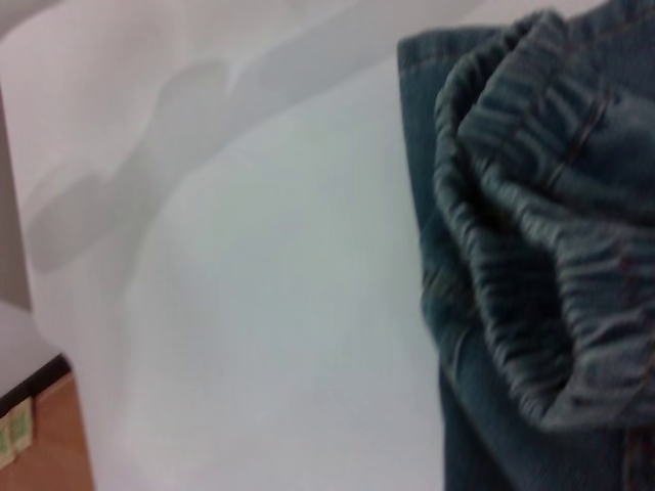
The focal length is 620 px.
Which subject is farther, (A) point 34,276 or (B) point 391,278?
(A) point 34,276

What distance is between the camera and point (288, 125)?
1.311 ft

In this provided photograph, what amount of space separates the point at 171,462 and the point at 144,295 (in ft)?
0.353

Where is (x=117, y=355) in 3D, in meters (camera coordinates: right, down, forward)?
(-0.130, 0.065, 0.374)

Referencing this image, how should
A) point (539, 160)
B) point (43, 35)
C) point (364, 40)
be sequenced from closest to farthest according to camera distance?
point (539, 160) → point (364, 40) → point (43, 35)

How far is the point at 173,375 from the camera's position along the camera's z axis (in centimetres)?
35.0

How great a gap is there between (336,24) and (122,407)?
27.8cm

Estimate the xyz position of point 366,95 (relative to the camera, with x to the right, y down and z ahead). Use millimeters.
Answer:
(20, -93, 382)

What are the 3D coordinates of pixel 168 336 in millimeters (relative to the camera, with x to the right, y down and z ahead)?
(-97, 52, 364)

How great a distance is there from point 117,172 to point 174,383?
0.588ft

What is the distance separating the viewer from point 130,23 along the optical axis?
525mm

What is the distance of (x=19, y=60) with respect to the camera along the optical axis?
576 millimetres

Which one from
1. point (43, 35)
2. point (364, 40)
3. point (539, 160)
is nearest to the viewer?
point (539, 160)

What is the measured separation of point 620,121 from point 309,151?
0.175 meters

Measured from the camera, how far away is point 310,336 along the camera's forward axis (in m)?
0.323

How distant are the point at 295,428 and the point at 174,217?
171 mm

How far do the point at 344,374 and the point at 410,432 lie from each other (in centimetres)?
4.4

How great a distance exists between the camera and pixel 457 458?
0.848ft

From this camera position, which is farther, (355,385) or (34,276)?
(34,276)

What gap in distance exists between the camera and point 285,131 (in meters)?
0.398

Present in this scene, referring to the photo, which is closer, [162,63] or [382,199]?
[382,199]

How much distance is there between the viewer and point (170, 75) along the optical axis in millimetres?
474

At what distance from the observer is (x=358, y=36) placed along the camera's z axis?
0.406 m
